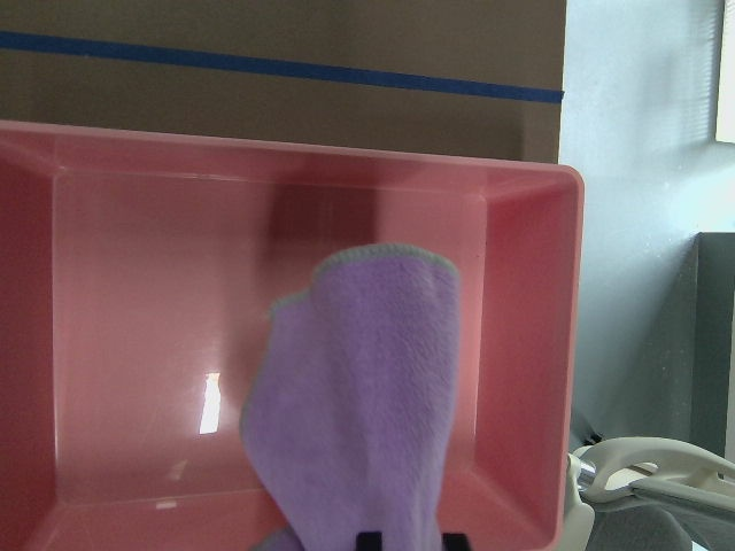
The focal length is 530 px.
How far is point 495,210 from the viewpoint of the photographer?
400mm

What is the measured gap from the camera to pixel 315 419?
198 millimetres

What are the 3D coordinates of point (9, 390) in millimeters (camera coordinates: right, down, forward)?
(-191, 62, 281)

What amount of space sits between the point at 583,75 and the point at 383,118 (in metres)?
1.209

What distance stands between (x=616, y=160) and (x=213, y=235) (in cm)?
135.2

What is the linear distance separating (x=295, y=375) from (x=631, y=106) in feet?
4.921

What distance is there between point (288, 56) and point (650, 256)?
1.408 m

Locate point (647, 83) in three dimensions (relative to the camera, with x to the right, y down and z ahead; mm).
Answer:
(752, -516, 1432)

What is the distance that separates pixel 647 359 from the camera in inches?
59.50

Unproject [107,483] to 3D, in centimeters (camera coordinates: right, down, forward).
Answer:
(-17.4, 14.0, 35.2)

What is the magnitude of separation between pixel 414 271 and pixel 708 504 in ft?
2.501

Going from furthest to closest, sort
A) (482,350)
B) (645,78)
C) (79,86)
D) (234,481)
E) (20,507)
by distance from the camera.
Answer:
(645,78) → (482,350) → (234,481) → (79,86) → (20,507)

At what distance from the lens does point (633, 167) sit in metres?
1.446

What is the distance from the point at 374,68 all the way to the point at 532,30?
0.429 feet

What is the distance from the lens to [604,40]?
1.386 m

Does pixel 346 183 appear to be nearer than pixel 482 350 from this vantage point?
Yes

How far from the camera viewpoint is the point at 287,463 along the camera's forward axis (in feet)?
0.655

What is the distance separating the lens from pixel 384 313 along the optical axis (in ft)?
0.644

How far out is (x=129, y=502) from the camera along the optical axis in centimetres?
35.6

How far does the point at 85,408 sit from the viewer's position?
0.345 m

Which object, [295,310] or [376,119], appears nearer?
[295,310]

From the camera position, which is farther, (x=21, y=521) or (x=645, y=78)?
(x=645, y=78)

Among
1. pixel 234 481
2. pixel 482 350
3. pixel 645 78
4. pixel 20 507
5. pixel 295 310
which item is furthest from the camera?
pixel 645 78
